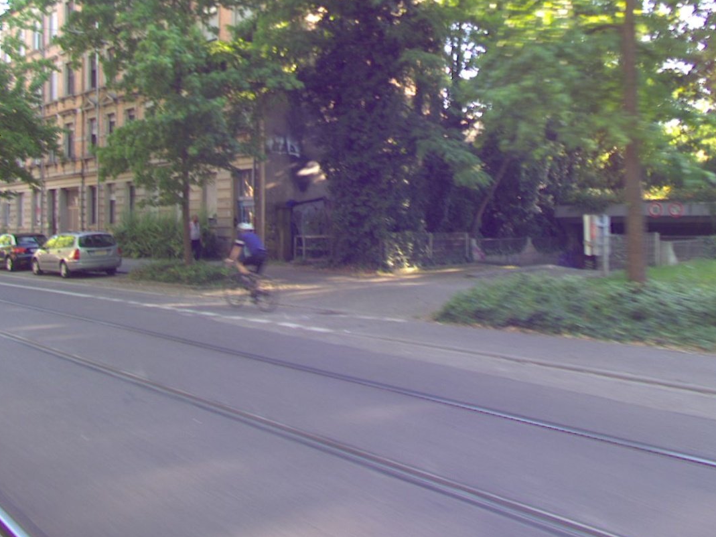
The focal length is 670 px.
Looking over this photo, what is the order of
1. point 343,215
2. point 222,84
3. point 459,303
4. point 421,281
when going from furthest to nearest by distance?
point 343,215 → point 421,281 → point 222,84 → point 459,303

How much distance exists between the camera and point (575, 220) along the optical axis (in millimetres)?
30185

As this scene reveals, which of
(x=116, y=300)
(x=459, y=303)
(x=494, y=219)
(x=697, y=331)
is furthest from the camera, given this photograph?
(x=494, y=219)

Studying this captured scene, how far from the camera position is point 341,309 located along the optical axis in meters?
13.7

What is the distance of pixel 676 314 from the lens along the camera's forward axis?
926 cm

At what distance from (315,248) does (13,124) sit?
1511 cm

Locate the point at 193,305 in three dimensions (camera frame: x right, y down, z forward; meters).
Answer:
(-3.46, 0.75, 14.28)

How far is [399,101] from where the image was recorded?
19.1m

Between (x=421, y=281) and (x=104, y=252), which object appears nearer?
(x=421, y=281)

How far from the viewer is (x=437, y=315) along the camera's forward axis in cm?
1124

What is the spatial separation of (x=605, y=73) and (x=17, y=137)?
25.3 metres

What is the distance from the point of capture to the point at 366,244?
21.4m

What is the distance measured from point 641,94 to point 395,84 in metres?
10.1

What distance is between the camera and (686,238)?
36.5 meters

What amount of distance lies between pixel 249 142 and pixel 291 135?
172 inches

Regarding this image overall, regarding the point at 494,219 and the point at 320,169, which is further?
the point at 494,219

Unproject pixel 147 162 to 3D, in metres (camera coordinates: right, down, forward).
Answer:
(-5.89, -2.90, 18.70)

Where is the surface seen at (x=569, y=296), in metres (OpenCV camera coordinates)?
(3.33, 0.42, 10.51)

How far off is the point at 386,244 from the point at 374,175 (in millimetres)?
2201

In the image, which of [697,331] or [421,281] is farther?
[421,281]

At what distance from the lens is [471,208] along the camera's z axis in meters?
25.3

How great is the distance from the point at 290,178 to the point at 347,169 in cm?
527

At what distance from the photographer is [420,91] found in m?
21.9
